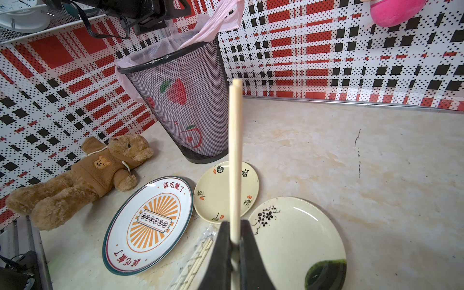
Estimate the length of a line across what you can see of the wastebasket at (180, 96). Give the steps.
Actual size: about 27.3 cm
Edge pixels: (167, 54), (202, 163)
Apparent size = sqrt((202 - 167)^2 + (163 - 54)^2) = 114 px
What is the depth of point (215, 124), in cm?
41.2
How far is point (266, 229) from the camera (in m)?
0.299
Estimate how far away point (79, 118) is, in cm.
57.8
